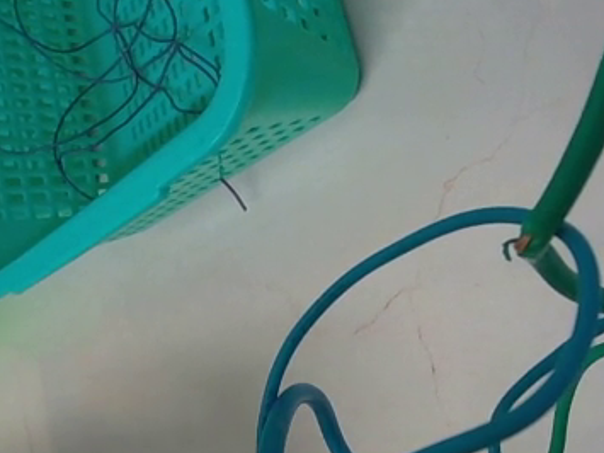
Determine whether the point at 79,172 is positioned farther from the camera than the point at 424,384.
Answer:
yes
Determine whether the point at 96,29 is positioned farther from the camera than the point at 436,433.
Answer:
yes
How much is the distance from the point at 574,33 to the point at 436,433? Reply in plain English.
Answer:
Just about 16.1 centimeters.
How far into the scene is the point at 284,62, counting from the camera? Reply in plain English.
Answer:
Approximately 24.1 centimeters.
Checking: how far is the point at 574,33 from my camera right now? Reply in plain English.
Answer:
Looks like 23.5 centimeters.
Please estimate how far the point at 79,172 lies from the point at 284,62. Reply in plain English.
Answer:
Somewhere around 22.1 centimeters.
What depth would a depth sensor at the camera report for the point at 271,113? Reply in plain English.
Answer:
Roughly 25.4 centimeters.
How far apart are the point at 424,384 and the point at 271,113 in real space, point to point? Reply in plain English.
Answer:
Roughly 12.8 centimeters in a straight line.
